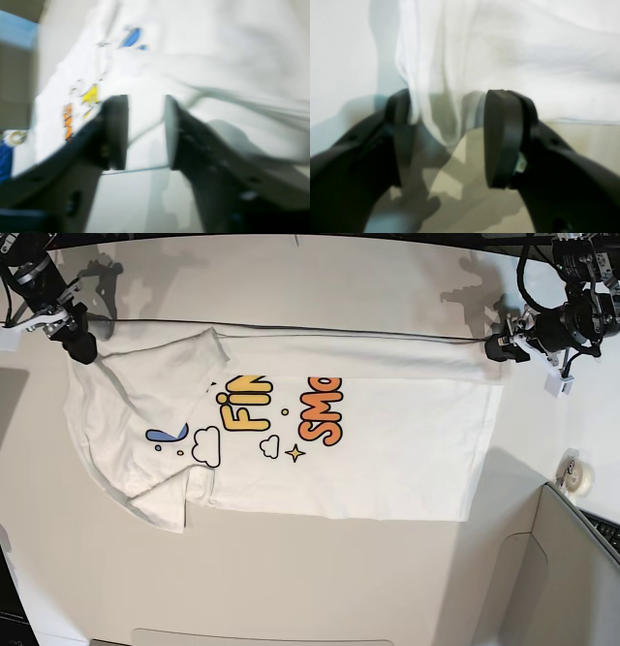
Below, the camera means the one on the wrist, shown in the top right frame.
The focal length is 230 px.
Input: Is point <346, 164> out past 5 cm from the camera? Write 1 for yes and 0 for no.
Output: 1
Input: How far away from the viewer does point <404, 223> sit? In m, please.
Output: 0.139 m.
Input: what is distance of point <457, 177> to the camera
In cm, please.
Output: 14.5 cm.
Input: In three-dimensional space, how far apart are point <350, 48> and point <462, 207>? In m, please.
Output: 0.117 m.
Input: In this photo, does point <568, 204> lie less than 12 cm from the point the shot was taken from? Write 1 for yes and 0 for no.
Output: 1
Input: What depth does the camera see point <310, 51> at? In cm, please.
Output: 9.8 cm.
